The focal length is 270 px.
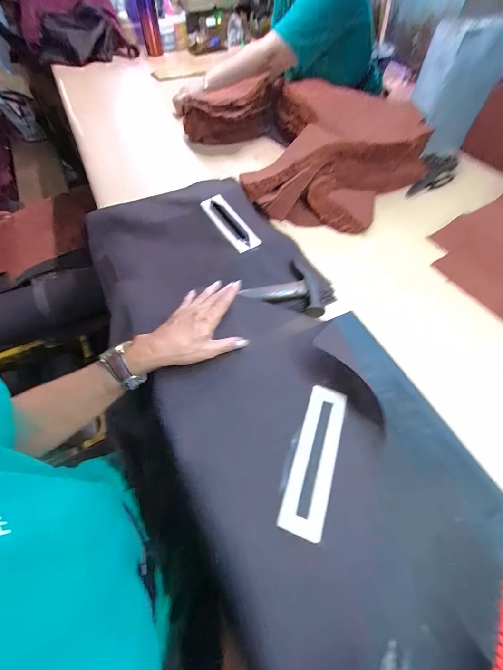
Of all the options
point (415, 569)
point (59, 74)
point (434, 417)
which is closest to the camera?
point (415, 569)

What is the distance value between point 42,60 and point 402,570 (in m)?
1.82

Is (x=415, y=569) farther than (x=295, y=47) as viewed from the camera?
No

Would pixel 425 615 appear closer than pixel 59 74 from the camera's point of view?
Yes

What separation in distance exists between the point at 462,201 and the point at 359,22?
753 mm

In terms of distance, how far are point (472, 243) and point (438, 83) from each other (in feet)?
1.38

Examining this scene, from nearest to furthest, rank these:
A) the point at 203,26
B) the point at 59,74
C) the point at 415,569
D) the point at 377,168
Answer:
the point at 415,569
the point at 377,168
the point at 59,74
the point at 203,26

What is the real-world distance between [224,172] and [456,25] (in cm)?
59.0

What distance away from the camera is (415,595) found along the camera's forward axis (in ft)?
0.83

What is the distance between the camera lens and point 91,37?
1080mm

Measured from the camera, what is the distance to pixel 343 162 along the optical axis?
1.862 feet

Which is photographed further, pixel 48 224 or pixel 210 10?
pixel 210 10

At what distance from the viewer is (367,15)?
871 millimetres

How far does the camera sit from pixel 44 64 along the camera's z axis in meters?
1.05

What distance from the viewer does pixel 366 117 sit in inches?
26.70

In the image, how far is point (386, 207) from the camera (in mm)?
589

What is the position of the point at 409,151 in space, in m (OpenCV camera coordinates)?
(0.363, -0.421, 0.618)

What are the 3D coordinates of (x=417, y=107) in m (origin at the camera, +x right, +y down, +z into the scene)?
(0.403, -0.553, 0.654)

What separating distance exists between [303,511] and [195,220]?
1.615 feet

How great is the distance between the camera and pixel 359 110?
675mm

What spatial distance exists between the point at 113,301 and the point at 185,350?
30.7 centimetres

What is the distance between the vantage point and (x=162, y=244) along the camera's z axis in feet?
1.73

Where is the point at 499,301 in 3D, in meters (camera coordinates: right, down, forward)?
(0.405, -0.055, 0.441)
